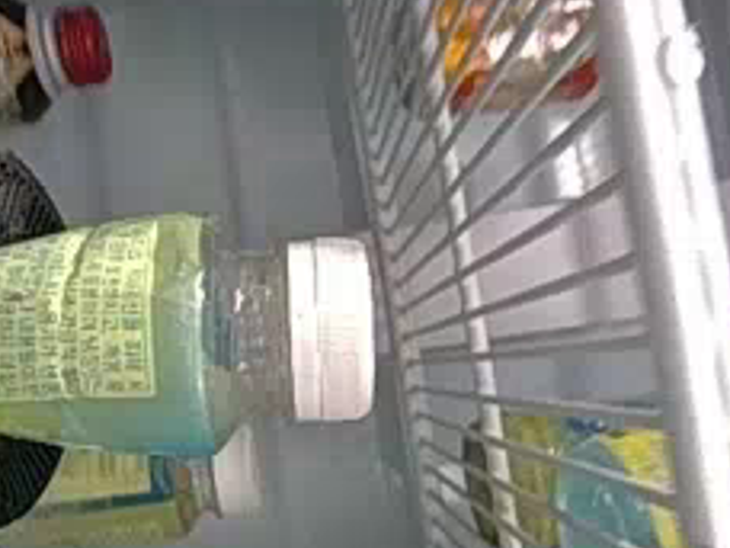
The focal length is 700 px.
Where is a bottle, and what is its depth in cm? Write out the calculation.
Location: (116, 338)
Edges: (41, 238), (41, 440)
Span in the image = 440 - 238 = 202 px
Physical span ≈ 4.2 cm
Distance = focal length · physical span / span in the image = 700 · 4.2 / 202 = 14.6 cm
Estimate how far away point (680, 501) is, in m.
0.129
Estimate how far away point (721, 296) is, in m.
0.125
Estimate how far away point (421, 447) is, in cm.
44.5
